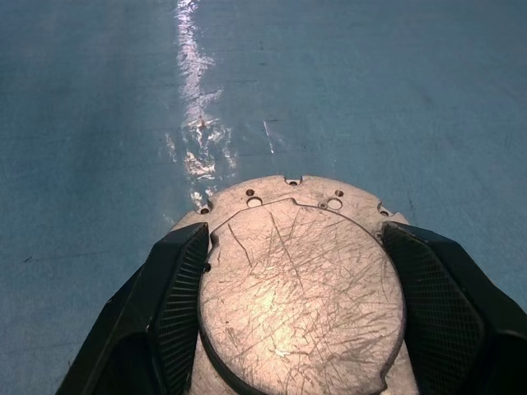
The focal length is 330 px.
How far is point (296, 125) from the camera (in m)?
0.181
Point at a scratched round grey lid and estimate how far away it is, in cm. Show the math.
Position in the image: (302, 304)
Edge pixels: (200, 296), (402, 296)
Size in the image = 402 - 200 = 202 px
Physical size: about 5.2 cm
Depth = focal length * physical size / size in the image = 330 * 5.2 / 202 = 8.5 cm
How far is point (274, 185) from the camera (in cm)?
11.4
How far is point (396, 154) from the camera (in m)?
0.172
